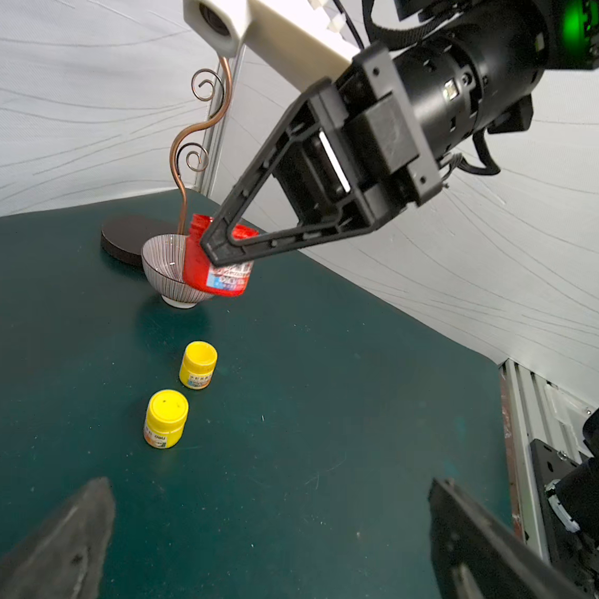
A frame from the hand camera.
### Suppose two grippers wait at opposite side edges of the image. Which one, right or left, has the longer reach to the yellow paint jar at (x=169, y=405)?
right

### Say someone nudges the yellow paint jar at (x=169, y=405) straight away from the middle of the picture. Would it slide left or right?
left

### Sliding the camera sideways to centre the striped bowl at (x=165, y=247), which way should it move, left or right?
left

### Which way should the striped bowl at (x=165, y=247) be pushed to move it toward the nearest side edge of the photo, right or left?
left

